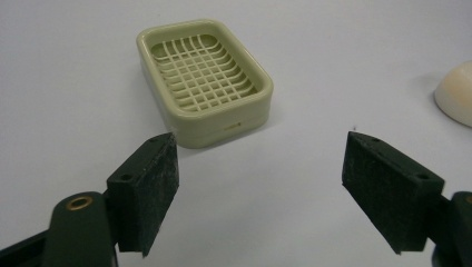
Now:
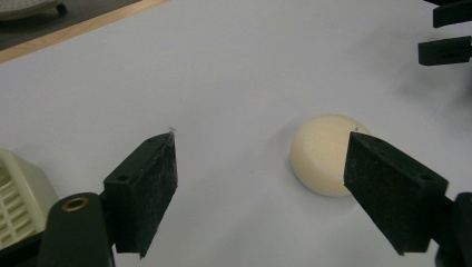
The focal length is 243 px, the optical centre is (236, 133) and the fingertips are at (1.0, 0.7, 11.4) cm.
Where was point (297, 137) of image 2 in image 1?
[451, 74]
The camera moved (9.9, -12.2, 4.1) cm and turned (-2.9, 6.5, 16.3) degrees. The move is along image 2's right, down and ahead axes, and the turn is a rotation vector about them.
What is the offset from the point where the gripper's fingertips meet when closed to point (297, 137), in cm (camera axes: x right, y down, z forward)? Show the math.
In image 1: (451, 74)
Lens distortion: small
Corrected for the turn = (451, 74) rotated by (2.9, -6.5, -16.3) degrees = (385, 16)
Shift in y = 16 - 137 = -121 px
Pixels from centre = 16 - 133 = -117 px
Depth = (focal length * move down - pixels from centre * move ahead) / shift = (243 * (-12.2) - (-117) * 4.1) / (-121) = (-2964.6 - (-479.7)) / (-121) = -2484.9 / (-121) = 20.5 cm
Right of the camera = (x - centre x) * depth / focal length = (297 - 236) * 20.5 / 243 = 5.1 cm
Down from the camera = (y - centre y) * depth / focal length = (137 - 133) * 20.5 / 243 = 0.3 cm
Offset = (right, down, depth) - fingertips = (5.1, 0.3, 20.5) - (1.0, 0.7, 11.4) = (4.1, -0.4, 9.1) cm
Between the fingers? no
